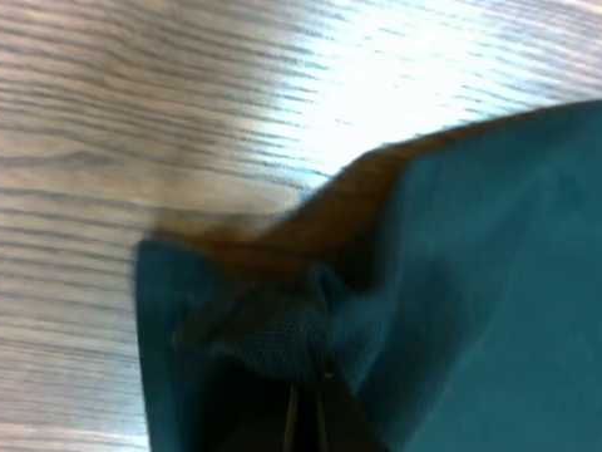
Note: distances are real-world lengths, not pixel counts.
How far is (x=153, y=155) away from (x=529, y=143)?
0.148m

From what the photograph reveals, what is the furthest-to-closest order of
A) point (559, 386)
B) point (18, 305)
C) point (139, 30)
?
point (559, 386) > point (18, 305) > point (139, 30)

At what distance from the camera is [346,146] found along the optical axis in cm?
16.0

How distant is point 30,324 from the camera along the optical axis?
6.57 inches

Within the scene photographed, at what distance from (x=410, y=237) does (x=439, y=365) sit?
64mm

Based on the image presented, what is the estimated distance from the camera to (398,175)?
6.41 inches

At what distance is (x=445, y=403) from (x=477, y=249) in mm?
79

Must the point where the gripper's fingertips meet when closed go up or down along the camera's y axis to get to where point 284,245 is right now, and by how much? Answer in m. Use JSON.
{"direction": "up", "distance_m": 0.026}

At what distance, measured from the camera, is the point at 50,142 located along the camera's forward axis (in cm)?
15.1

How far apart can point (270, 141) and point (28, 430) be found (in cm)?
16.4

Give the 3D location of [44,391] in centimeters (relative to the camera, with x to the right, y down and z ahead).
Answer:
(-11.0, 7.1, 17.4)

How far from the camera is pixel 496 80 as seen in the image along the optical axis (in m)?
0.158

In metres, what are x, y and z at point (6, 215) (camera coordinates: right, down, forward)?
(-0.112, -0.004, 0.156)

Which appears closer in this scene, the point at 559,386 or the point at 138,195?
the point at 138,195

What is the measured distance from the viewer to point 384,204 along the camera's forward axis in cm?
16.6

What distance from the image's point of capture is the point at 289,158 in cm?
15.9

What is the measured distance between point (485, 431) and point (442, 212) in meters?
0.118

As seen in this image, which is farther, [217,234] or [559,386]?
[559,386]

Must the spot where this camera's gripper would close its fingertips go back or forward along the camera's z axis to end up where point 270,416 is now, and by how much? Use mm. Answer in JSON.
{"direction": "back", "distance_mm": 32}

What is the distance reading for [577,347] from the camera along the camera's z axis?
0.193 meters

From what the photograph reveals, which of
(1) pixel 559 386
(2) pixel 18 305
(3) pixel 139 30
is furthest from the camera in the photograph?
(1) pixel 559 386

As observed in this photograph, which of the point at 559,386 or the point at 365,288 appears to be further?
the point at 559,386

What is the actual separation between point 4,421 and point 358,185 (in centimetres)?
18.3

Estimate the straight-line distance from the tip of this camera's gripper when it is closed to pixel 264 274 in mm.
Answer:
77

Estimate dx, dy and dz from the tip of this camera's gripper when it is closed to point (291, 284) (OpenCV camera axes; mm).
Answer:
(-4, -10, 75)

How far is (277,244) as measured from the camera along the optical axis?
16.7cm

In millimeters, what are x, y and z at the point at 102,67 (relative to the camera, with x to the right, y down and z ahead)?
(-71, -57, 146)
